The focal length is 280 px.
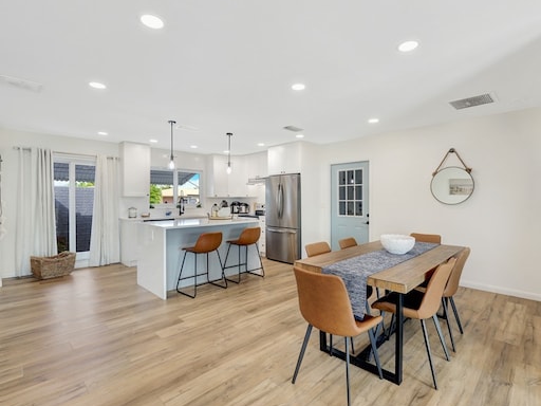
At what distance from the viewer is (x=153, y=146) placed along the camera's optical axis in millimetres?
6316

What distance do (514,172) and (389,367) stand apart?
317 centimetres

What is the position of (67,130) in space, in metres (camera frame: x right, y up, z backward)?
(-3.41, 1.22, -4.96)

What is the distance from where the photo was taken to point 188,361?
7.71 ft

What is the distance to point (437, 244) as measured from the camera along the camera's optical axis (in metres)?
3.19

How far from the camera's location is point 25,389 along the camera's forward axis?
2.07m

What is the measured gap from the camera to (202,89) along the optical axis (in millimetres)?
3017

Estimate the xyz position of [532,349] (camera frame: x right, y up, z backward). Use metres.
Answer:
(2.29, -1.28, -2.29)

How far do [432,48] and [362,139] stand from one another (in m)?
3.18

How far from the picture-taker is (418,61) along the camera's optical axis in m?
2.32

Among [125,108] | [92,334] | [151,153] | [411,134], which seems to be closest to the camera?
[92,334]

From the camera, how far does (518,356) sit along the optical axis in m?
2.20

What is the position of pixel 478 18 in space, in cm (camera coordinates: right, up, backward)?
(136, 120, -175)

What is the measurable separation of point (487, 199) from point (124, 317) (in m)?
4.91

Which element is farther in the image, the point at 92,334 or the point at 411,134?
the point at 411,134

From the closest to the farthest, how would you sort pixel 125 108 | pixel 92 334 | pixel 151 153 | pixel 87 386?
pixel 87 386
pixel 92 334
pixel 125 108
pixel 151 153

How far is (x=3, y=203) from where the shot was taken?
490 centimetres

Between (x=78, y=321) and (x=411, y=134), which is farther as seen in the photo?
(x=411, y=134)

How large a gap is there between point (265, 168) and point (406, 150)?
130 inches

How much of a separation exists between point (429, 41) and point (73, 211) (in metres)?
6.34

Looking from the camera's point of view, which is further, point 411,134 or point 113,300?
point 411,134

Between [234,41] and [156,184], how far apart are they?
5.22 m

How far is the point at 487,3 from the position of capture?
162 centimetres
